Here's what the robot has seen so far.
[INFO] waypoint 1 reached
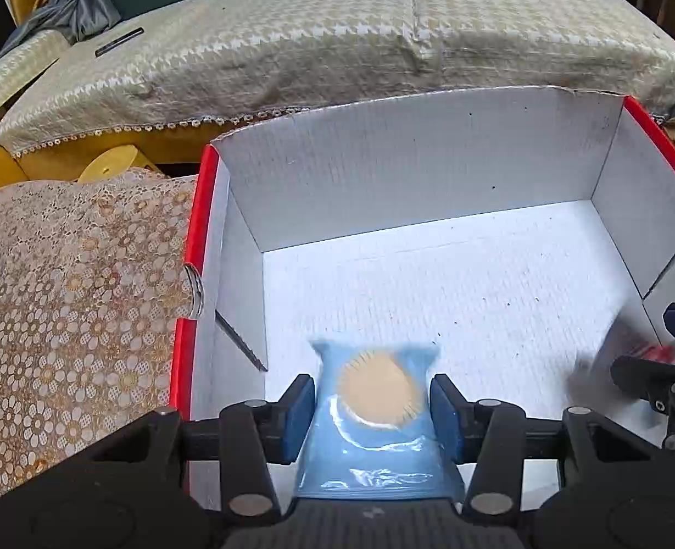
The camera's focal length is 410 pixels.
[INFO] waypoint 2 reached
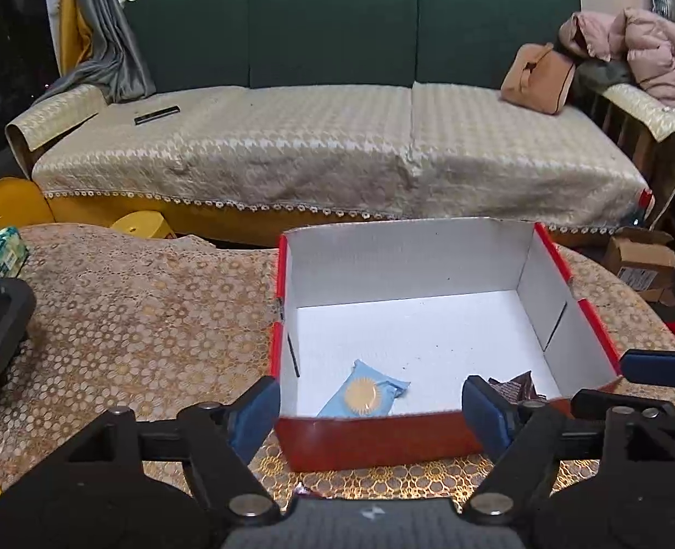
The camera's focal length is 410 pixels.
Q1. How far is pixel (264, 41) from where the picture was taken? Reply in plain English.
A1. In this image, the depth of pixel (264, 41) is roughly 135.5cm.

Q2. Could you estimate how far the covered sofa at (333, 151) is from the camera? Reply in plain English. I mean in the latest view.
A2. Seen from the camera, the covered sofa at (333, 151) lies at a depth of 96.1cm.

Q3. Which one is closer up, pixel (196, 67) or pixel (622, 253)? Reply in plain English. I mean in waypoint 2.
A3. For pixel (196, 67) versus pixel (622, 253), closer to the camera is pixel (622, 253).

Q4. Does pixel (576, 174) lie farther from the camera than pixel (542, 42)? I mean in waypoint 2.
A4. nope

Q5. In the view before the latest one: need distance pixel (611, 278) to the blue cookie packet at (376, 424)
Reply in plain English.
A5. The Euclidean distance from pixel (611, 278) to the blue cookie packet at (376, 424) measures 22.5cm.

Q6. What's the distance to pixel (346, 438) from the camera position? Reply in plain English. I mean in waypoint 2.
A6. Measured from the camera, pixel (346, 438) is 27.5cm away.

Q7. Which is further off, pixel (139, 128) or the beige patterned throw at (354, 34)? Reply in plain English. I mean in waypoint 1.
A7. From the camera's viewpoint, the farther of pixel (139, 128) and the beige patterned throw at (354, 34) is pixel (139, 128).

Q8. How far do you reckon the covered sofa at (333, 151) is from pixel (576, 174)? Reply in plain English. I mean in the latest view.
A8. The distance separating the covered sofa at (333, 151) and pixel (576, 174) is roughly 61.0cm.

